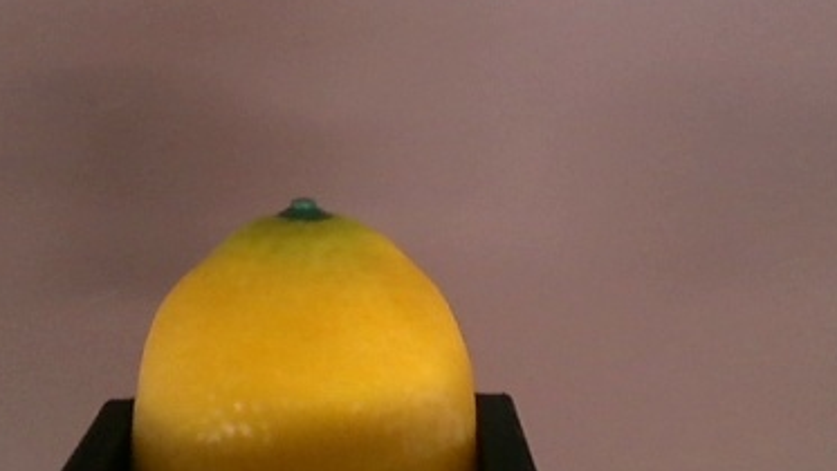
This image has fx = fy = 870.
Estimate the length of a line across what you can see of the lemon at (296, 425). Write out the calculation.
Real size: about 5.3 cm
Edge pixels: (135, 425), (474, 425)
Size in the image = 474 - 135 = 339 px
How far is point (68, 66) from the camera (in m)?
0.323
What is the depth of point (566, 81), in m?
0.326
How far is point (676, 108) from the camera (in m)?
0.330
